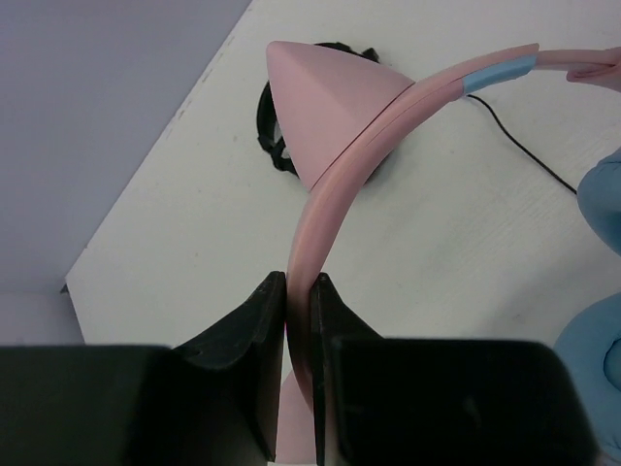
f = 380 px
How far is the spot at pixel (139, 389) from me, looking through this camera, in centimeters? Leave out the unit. 3.2
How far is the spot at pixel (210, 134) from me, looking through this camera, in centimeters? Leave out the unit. 59.0
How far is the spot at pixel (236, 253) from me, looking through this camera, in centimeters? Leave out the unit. 51.8
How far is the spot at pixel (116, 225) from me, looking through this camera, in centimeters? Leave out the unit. 68.6
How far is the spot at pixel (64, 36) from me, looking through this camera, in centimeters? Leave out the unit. 49.4
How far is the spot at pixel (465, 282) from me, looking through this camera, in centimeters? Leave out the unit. 35.5
